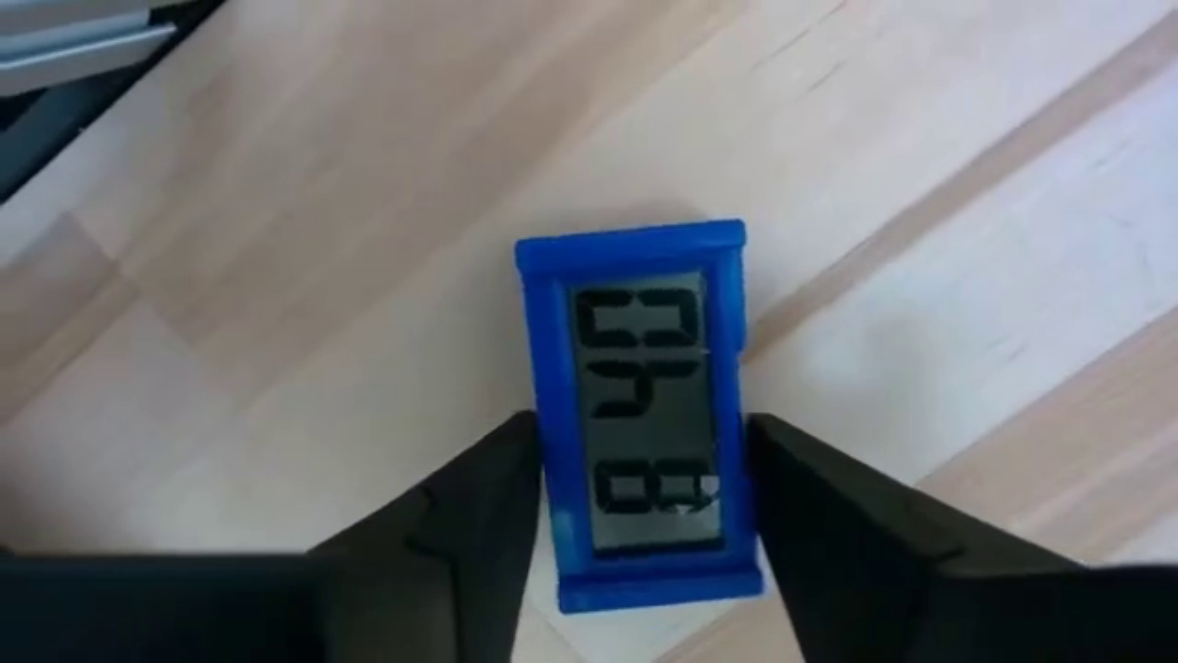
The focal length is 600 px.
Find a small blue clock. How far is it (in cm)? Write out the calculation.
Pixel: (632, 291)
Edge pixels: (629, 231), (663, 603)
Size in the image = sqrt((663 - 629)^2 + (603 - 231)^2) = 374 px
Actual size: about 6.1 cm
Distance = focal length * actual size / size in the image = 600 * 6.1 / 374 = 9.8 cm
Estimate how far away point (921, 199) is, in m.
0.105
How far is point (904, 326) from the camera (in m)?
0.109
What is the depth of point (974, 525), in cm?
6.6
